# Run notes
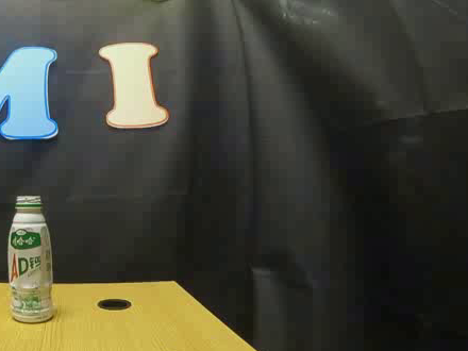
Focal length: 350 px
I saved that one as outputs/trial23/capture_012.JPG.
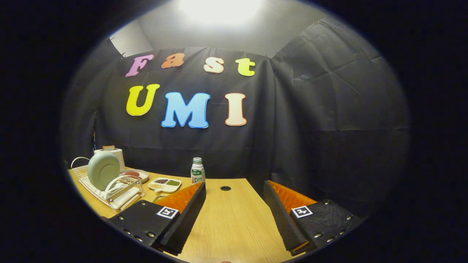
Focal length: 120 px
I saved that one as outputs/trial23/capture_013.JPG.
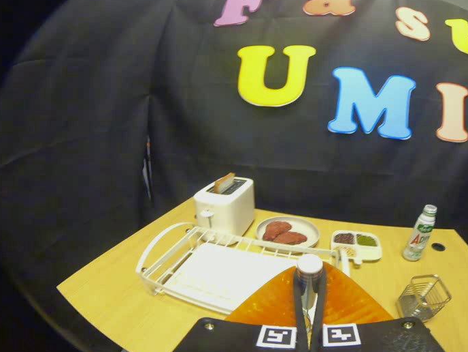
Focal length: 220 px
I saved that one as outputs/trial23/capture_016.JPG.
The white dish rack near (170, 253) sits 0.496 meters from the camera.
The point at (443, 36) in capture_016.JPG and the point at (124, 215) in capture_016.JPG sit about 1.828 meters from each other.
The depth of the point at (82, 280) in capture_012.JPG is 0.771 meters.
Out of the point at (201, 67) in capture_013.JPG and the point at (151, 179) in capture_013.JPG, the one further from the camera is the point at (201, 67) in capture_013.JPG.
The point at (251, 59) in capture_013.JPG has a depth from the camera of 1.014 meters.
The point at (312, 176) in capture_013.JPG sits 0.571 meters from the camera.
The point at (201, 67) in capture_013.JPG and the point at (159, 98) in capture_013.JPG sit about 0.486 meters from each other.
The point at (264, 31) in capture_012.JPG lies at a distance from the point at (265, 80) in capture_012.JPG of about 0.181 meters.
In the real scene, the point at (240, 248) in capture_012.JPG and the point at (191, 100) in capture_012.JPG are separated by 0.484 meters, point to point.
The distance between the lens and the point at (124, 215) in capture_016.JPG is 0.995 meters.
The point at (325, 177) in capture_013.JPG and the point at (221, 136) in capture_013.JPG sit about 0.760 meters from each other.
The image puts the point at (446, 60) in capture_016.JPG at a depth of 0.517 meters.
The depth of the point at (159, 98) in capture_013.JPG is 0.769 meters.
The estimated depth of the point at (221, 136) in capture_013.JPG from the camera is 0.893 meters.
